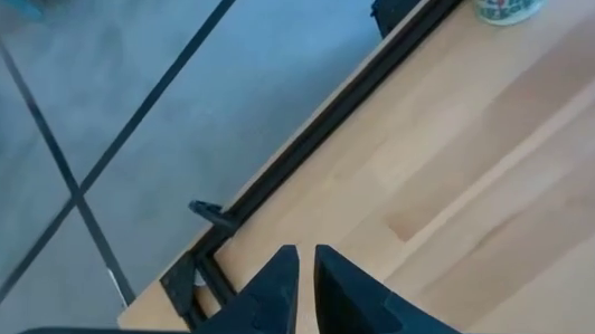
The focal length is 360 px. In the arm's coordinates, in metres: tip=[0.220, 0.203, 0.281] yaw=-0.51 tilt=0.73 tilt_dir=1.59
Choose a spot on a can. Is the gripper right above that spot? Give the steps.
Can: at (504, 9)
Going straight down, the gripper lands at: (401, 284)
Offset right in the picture ≈ 0.121 m
Offset up in the picture ≈ 0.248 m
Picture right, in the arm's axes = (cos(yaw), sin(yaw)) = (cos(-0.51), sin(-0.51)) = (0.873, -0.488)
Picture up, in the arm's axes = (-sin(yaw), cos(yaw)) = (0.488, 0.873)
Move = offset right × picture right + offset up × picture up = 0.121 × (0.873, -0.488) + 0.248 × (0.488, 0.873) = (0.227, 0.157) m
New position = tip + move = (0.220, 0.203) + (0.227, 0.157) = (0.447, 0.360) m
Distance to move = √(0.227² + 0.157²) = 0.276 m
Lined up (within 0.02 m)? 0.276 ≥ 0.02, so no
